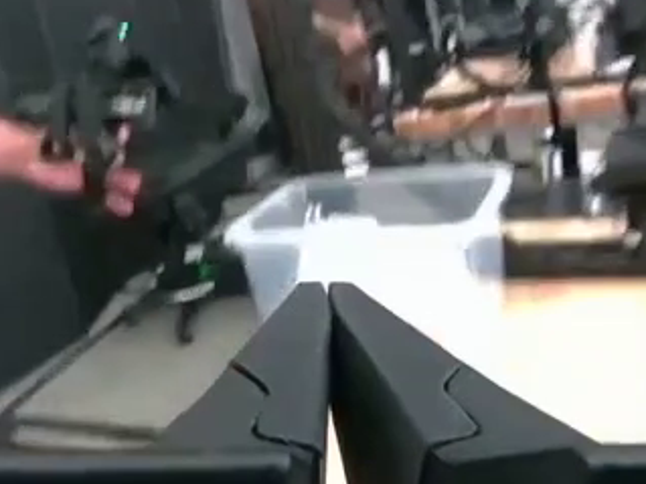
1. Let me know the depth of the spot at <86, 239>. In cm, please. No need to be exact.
307
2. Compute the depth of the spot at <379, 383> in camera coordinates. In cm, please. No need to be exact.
7
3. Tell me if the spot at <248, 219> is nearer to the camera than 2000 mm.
Yes.
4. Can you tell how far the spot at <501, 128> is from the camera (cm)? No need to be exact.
176
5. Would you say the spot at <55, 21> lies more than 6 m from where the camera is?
No.
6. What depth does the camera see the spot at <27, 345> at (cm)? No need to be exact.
275
